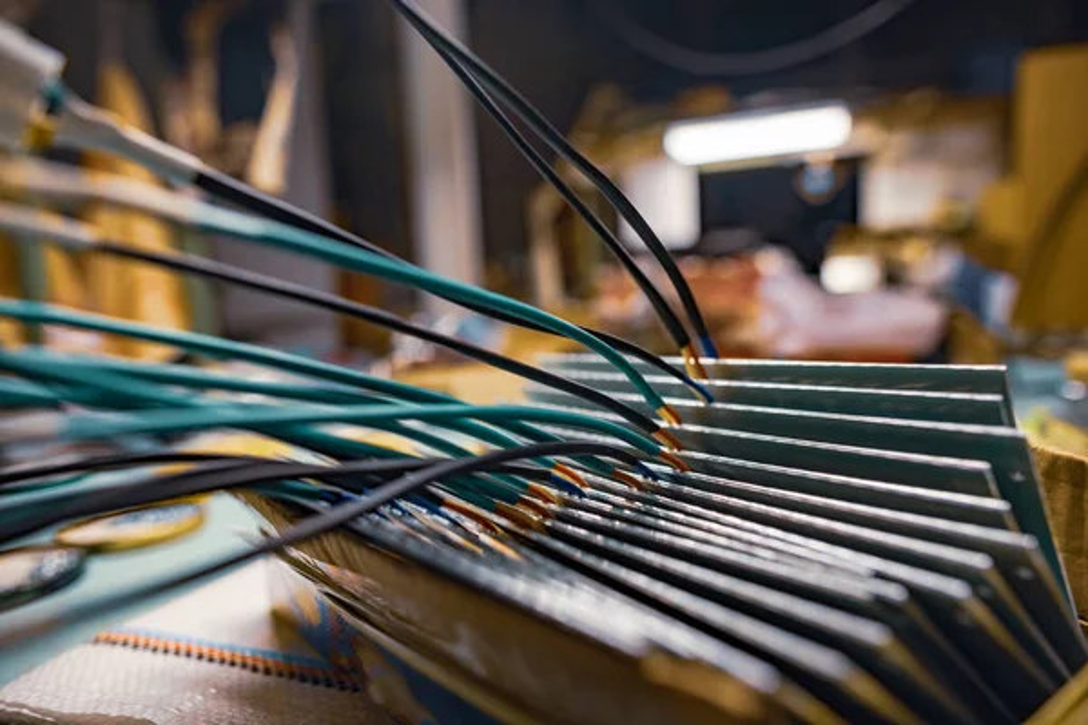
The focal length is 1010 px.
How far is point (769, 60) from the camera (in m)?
3.71
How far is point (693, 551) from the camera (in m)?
0.73
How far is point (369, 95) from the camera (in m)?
4.12
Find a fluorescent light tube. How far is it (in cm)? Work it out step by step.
Position in the image: (758, 135)
Edges: (666, 145), (853, 124)
Apparent span = sqrt((853 - 666)^2 + (145 - 124)^2) = 188 px
Real span ≈ 55.0 cm
Distance from the camera = focal length * real span / apparent span = 1010 * 55.0 / 188 = 295.5 cm
